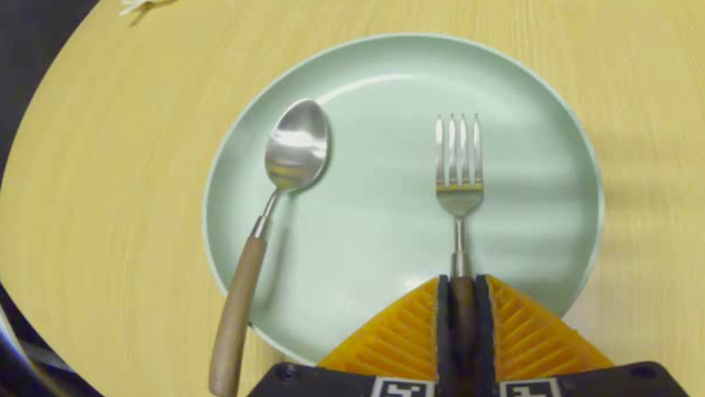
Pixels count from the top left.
> Quick one: depth of the spot at (323,107) (inches)? Just the number.
9.0
> Quick one: depth of the spot at (294,274) (inches)? Just the number.
7.8
> Quick one: depth of the spot at (466,50) (inches)? Just the number.
7.6
> Quick one: depth of the spot at (307,120) (inches)? Just the number.
8.7
> Quick one: depth of the spot at (657,132) (inches)? Just the number.
6.5
